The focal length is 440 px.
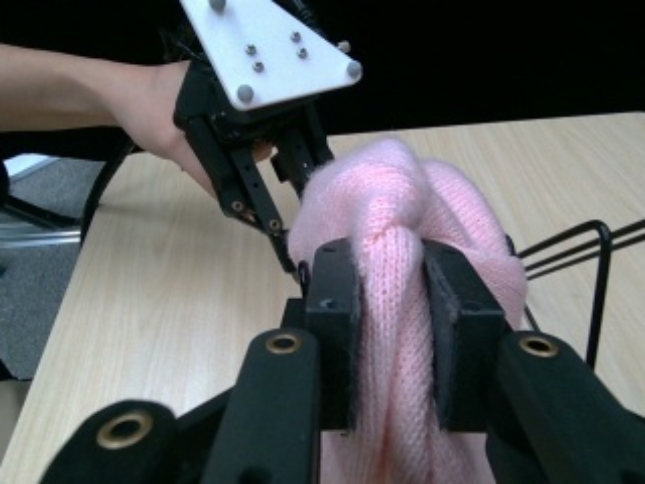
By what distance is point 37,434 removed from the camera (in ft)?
0.930

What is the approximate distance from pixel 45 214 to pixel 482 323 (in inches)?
56.54

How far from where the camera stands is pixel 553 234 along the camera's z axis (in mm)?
372

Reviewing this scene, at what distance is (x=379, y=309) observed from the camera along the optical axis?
85 mm

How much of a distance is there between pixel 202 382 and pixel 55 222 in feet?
3.895

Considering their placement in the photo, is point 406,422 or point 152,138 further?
point 152,138

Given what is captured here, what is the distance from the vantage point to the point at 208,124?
0.758ft

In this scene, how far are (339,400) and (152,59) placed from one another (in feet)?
3.725

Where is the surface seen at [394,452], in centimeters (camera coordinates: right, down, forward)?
(1.3, 3.9, 8.0)

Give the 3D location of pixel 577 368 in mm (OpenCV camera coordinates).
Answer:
(37, 18, 62)

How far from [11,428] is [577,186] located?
55.7 centimetres

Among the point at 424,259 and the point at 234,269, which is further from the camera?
the point at 234,269

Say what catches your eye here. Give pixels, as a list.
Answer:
- cloth (460, 212)

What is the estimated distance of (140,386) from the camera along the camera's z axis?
0.301m

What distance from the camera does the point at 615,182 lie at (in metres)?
0.413

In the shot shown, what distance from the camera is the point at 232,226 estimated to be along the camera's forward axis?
1.295ft

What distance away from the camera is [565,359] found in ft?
0.209

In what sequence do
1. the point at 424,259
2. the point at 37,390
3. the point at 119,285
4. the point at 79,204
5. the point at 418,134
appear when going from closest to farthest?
the point at 424,259, the point at 37,390, the point at 119,285, the point at 418,134, the point at 79,204
